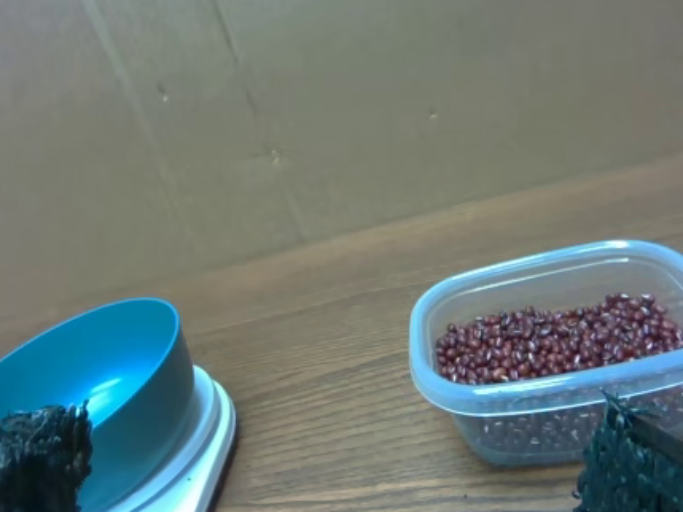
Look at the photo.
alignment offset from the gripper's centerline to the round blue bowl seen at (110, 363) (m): left 0.186 / down 0.182
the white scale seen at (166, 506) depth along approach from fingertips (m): 0.145
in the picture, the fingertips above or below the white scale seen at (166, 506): above
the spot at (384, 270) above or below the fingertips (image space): above
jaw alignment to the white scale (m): left 0.109 / down 0.203
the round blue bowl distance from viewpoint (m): 0.405
